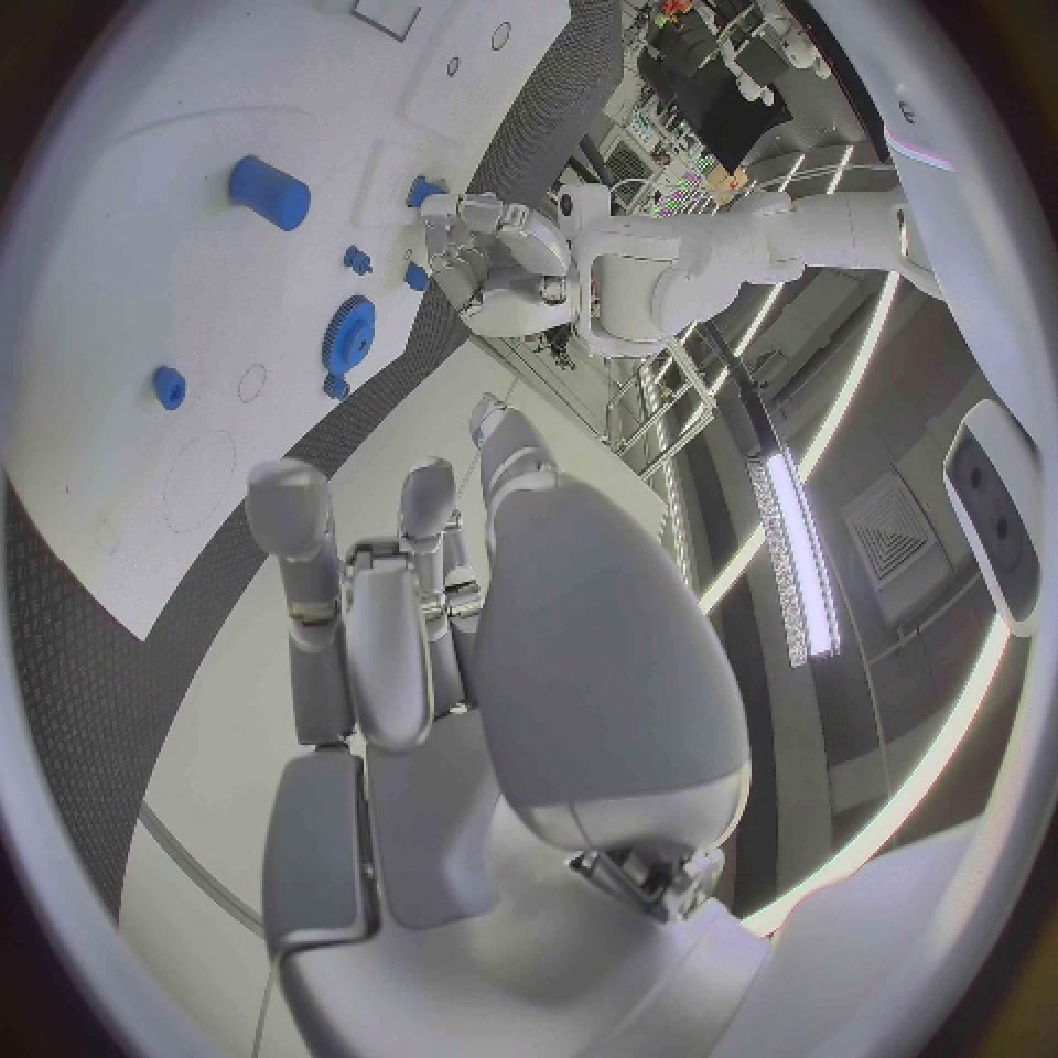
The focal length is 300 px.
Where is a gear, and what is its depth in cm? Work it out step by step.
Location: (344, 333)
Edge pixels: (348, 298), (348, 371)
Span in pixels = 371 - 298 = 73 px
Physical span ≈ 5.3 cm
Distance = focal length × physical span / span in pixels = 300 × 5.3 / 73 = 21.8 cm
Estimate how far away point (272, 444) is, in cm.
20.5
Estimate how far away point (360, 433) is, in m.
0.425
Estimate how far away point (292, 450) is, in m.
0.252
